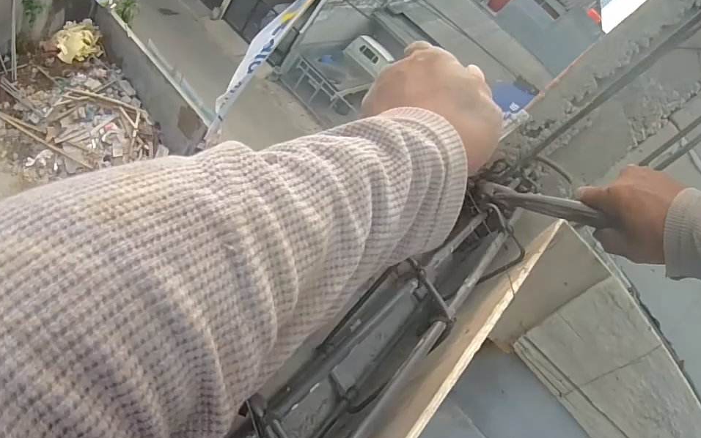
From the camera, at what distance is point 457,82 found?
241 mm

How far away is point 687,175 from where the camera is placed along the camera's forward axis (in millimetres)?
490

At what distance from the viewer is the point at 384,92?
0.26 meters

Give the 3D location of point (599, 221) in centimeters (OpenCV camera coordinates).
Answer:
(23.1, -0.6, 37.9)

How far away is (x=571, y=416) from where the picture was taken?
0.60 meters

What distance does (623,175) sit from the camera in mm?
355

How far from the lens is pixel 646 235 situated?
326 mm

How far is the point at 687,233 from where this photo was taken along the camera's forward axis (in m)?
0.29

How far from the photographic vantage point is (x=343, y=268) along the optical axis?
148 millimetres

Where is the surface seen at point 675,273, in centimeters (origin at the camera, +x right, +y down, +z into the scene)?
(28.5, 3.6, 32.2)

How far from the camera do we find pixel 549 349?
582 millimetres
